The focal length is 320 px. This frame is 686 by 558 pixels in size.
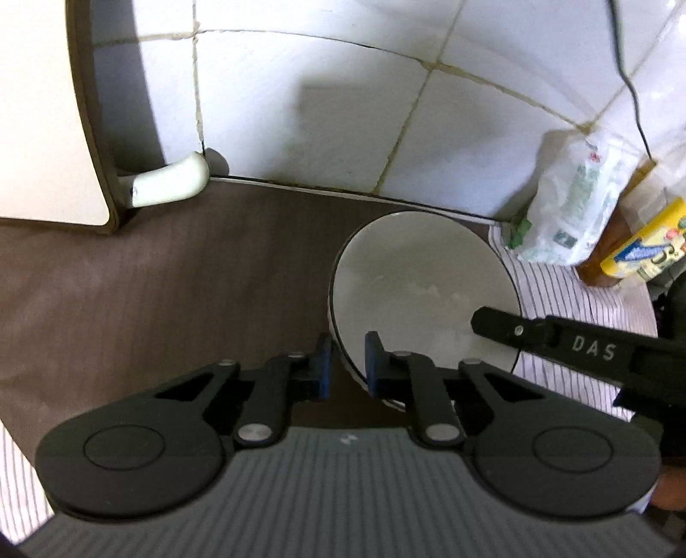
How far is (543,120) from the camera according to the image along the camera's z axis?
0.190 metres

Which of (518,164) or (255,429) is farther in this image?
(518,164)

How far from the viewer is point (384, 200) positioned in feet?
0.900

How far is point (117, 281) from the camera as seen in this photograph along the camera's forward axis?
0.192 metres

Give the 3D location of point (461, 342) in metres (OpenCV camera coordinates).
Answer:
(0.072, 0.046, 0.190)

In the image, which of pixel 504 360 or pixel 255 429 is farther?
pixel 504 360

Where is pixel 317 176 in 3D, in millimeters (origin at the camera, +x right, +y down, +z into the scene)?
(-26, -78, 259)

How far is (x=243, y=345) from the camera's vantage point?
198mm

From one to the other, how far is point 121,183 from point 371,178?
0.665 feet

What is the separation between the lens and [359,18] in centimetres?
13.6

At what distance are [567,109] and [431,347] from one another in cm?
20.4

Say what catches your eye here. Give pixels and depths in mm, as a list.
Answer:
- white bowl [422, 287]: 204 mm

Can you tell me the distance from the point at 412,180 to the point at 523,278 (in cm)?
14.1

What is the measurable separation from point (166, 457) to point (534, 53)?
0.250 metres

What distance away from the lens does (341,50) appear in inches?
6.16

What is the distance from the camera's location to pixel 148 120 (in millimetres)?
188

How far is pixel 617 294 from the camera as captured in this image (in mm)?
303

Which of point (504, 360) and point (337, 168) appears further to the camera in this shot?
point (337, 168)
